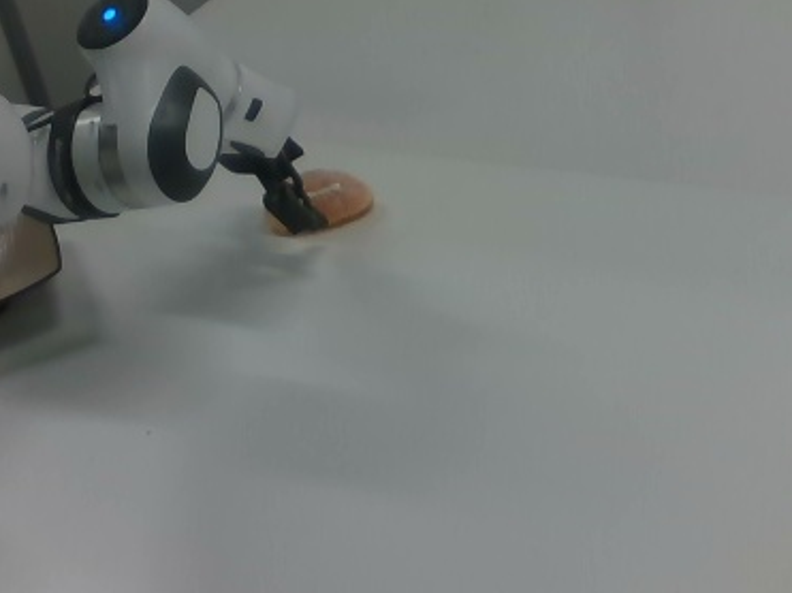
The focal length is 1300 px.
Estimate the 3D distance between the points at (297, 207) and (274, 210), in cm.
2.3
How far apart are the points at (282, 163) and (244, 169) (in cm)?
4.9
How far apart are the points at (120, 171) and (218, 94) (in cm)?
13.1
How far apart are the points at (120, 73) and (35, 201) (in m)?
0.132
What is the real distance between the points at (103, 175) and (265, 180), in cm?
22.2
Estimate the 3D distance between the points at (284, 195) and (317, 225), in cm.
8.4
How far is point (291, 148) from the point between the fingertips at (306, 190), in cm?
4.8
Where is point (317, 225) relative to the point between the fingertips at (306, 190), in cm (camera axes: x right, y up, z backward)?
1.3, -3.5, 4.5
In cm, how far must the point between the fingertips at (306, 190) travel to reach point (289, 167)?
8.7
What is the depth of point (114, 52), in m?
1.046
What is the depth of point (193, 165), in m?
1.060
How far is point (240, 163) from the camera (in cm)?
121.6
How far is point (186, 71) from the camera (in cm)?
108.0
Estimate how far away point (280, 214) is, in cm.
124.3
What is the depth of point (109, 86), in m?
1.052
